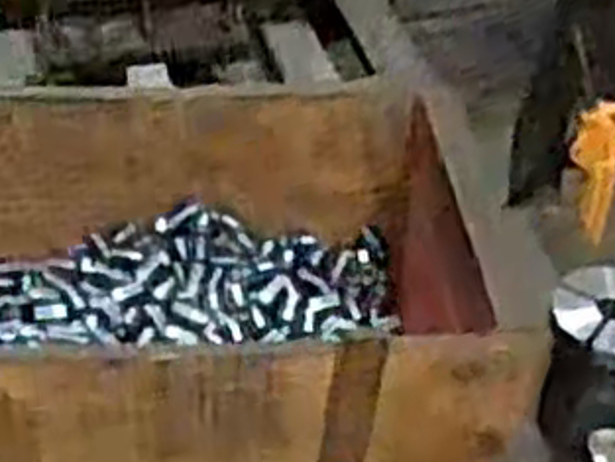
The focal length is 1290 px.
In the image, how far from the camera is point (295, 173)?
2.702 ft

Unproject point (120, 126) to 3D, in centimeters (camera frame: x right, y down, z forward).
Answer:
(-11.6, -6.5, 80.5)

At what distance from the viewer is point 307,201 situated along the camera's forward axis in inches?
32.92

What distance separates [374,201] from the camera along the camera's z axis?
2.773ft

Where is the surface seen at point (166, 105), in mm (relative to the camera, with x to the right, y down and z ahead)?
(-88, -78, 802)

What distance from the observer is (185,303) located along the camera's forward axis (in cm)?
79.9

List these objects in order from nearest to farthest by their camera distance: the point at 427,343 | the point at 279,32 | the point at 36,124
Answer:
the point at 427,343
the point at 36,124
the point at 279,32

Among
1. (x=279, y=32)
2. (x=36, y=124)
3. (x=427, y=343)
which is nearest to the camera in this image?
(x=427, y=343)

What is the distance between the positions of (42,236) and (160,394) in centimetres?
23.3

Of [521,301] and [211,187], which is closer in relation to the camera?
[521,301]

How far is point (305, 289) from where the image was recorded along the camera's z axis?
827mm

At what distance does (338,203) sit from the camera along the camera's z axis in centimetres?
83.6

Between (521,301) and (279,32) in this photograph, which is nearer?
(521,301)

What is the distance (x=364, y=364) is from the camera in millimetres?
632

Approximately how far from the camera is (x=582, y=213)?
1.001 meters

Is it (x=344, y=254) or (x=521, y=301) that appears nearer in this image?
(x=521, y=301)

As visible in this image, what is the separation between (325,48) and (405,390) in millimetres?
611

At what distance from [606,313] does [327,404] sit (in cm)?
20.7

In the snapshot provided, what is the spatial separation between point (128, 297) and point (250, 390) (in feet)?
0.581

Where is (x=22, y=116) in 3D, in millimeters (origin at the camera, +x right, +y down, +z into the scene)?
(-175, -71, 790)

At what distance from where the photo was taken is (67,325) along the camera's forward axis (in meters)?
0.790

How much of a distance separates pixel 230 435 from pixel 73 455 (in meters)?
0.082

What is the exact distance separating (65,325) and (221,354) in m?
0.191
